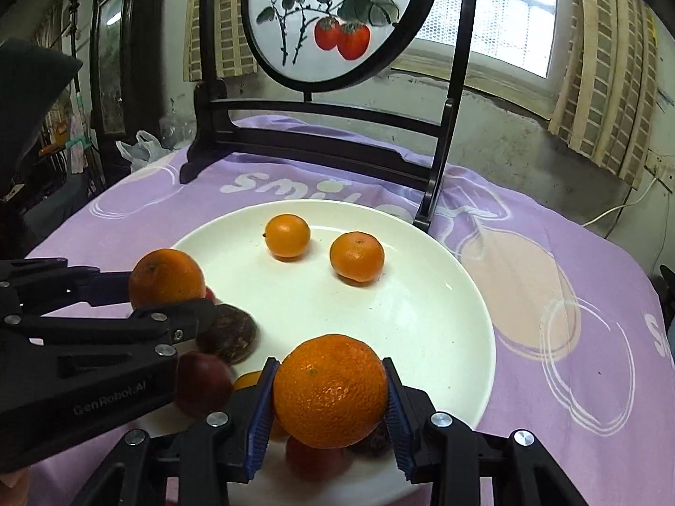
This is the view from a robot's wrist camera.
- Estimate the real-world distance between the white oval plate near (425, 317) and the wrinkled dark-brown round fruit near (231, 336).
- 0.140 metres.
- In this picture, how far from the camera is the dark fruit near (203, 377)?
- 0.133 metres.
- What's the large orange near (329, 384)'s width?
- 0.039 metres.
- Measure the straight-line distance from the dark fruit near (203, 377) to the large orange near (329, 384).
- 0.081 metres.
